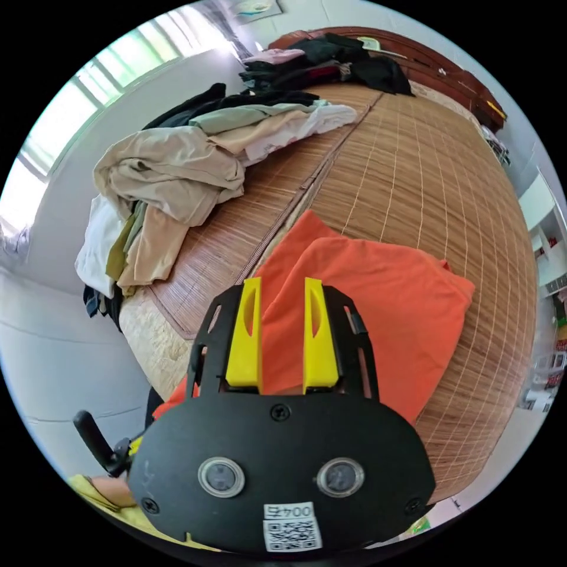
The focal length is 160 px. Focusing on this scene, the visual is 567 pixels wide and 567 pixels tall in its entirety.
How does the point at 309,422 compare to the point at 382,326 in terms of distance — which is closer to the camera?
the point at 309,422

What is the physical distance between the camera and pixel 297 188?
0.273 meters

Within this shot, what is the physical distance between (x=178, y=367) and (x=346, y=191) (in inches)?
16.08

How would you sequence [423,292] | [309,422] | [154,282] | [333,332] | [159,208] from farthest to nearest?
[154,282]
[159,208]
[423,292]
[333,332]
[309,422]

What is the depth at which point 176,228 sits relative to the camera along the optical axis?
0.288 meters

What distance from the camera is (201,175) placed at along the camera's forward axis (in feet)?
0.780

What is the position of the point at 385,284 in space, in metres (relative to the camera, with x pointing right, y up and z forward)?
(0.129, 0.004, 0.188)

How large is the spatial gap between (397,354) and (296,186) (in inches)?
12.44

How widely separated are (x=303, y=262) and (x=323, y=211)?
0.352 ft

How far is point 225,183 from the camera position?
0.875 feet

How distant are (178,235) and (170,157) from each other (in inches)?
6.27

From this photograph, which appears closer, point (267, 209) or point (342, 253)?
point (342, 253)

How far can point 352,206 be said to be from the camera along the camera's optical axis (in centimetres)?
24.2

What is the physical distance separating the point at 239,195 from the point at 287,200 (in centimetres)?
10.5

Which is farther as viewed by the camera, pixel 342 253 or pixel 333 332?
pixel 342 253

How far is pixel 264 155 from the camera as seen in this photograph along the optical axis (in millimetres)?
302

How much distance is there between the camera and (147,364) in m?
0.221

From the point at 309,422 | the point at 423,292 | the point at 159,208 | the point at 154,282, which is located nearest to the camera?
the point at 309,422

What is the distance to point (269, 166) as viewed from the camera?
0.309 metres

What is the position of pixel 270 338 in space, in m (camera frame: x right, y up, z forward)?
(-0.016, -0.061, 0.192)

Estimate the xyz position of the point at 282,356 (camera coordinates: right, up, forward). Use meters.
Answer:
(-0.002, -0.082, 0.185)

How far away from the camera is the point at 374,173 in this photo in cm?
24.9

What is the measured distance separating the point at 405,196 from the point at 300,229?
0.214 m
